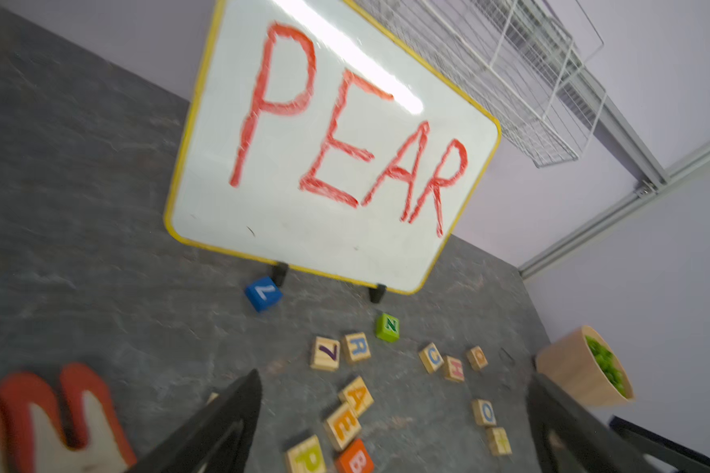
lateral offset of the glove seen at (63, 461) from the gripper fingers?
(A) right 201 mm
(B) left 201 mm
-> (B)
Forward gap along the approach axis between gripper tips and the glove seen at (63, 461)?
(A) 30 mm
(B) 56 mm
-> (A)
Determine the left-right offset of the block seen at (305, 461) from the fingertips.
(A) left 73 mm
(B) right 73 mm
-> (A)
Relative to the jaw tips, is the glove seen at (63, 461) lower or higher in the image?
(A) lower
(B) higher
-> (A)
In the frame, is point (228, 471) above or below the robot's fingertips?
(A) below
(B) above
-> (A)
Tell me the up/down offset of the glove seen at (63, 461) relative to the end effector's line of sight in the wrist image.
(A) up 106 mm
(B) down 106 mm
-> (B)
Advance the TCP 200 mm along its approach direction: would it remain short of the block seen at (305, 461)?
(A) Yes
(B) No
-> (B)
